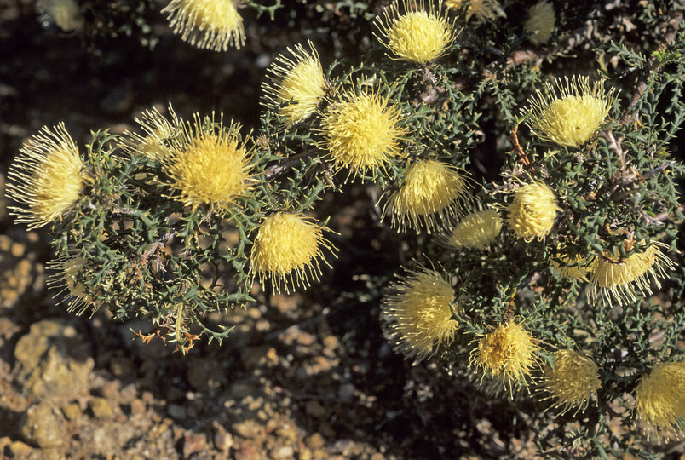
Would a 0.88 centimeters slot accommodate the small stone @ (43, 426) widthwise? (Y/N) N
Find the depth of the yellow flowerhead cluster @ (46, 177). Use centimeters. About 31.6 centimeters from the camera.
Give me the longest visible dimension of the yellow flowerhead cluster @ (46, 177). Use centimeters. It measures roughly 4.1 centimeters.
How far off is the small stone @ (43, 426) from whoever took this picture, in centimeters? The depth is 45.2 centimeters.
